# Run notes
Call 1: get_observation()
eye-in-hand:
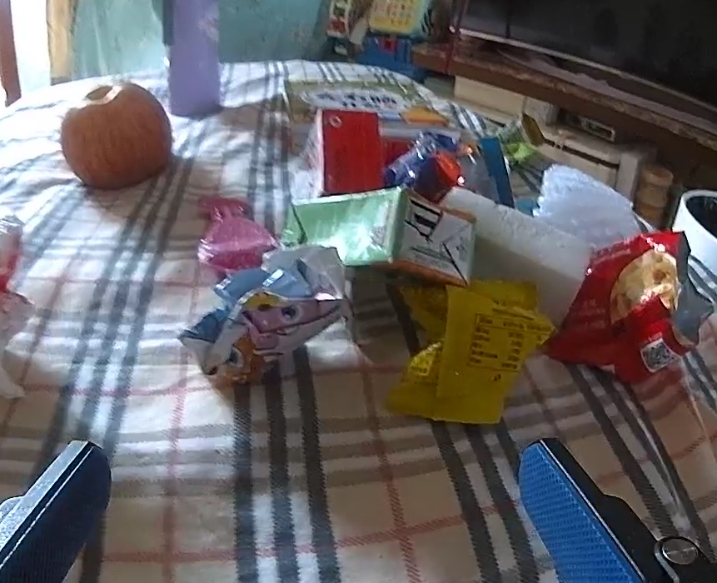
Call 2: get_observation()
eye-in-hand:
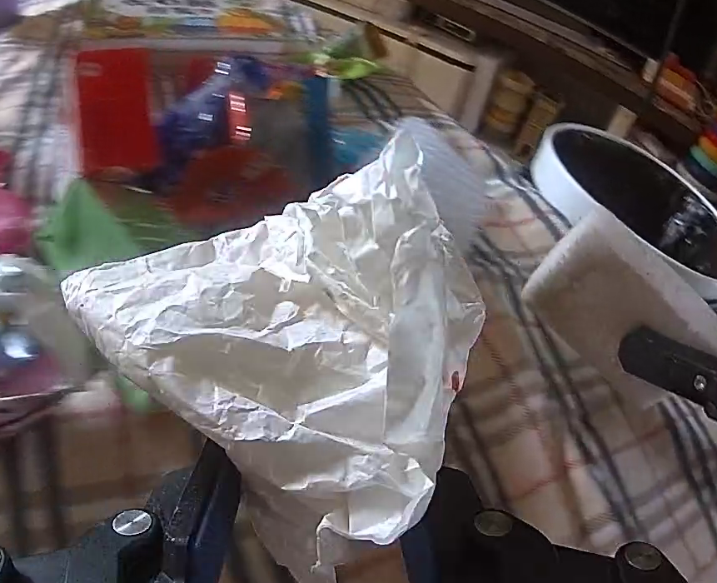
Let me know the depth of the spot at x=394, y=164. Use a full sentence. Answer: The estimated depth of the spot at x=394, y=164 from the camera is 0.104 m.
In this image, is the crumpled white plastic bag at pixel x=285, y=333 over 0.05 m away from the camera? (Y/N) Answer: Y
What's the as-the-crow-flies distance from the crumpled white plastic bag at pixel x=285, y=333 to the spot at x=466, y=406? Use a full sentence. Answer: In the real scene, the crumpled white plastic bag at pixel x=285, y=333 and the spot at x=466, y=406 are separated by 0.138 m, point to point.
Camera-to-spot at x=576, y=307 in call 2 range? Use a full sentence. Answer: The spot at x=576, y=307 in call 2 sits 0.189 m from the camera.
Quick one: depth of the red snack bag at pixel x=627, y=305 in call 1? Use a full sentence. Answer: The camera is separated from the red snack bag at pixel x=627, y=305 in call 1 by 0.217 m.
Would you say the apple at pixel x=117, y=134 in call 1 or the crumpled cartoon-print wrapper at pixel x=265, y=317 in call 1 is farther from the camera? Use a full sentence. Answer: Comparing how far the apple at pixel x=117, y=134 in call 1 and the crumpled cartoon-print wrapper at pixel x=265, y=317 in call 1 are from the camera, the farther is the apple.
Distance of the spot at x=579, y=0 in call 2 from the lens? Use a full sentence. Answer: The image puts the spot at x=579, y=0 in call 2 at a depth of 1.093 m.
